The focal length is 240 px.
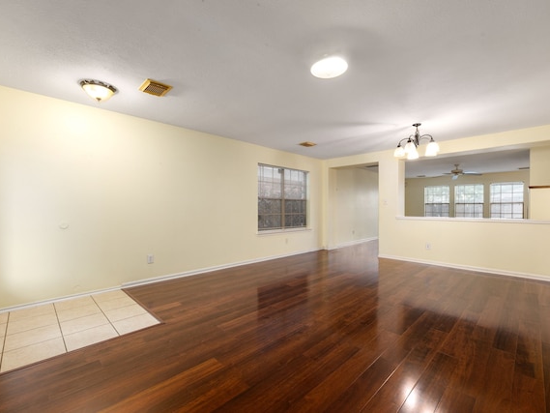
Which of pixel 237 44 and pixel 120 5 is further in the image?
pixel 237 44

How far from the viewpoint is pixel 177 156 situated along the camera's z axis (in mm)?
4010

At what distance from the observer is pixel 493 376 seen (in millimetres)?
1709

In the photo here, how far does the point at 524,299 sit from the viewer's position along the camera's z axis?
3.14 m

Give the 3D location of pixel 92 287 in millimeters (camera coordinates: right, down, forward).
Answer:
(-2464, 1091, 3242)

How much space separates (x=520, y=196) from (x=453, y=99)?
28.6 feet

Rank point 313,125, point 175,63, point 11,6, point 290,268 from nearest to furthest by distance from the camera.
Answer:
point 11,6
point 175,63
point 313,125
point 290,268

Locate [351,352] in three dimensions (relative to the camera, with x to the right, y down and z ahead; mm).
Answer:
(609, 1169, 1964)

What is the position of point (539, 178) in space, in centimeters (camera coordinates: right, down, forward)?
(499, -53, 468)

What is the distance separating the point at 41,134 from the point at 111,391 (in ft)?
9.88

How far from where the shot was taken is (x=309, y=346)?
80.5 inches

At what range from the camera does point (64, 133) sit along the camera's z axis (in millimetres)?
3025

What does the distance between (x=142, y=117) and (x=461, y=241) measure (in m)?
6.00

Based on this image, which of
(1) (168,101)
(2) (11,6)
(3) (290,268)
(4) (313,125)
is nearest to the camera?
(2) (11,6)

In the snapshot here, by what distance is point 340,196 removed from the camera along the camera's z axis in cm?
718

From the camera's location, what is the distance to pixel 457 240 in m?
4.76

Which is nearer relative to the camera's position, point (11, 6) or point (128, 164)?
point (11, 6)

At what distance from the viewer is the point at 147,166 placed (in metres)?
3.71

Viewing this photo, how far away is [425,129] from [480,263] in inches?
106

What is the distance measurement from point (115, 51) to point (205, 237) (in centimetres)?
296

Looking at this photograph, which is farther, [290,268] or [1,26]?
[290,268]

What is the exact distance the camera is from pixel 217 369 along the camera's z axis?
175 cm

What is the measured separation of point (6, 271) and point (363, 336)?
387 cm
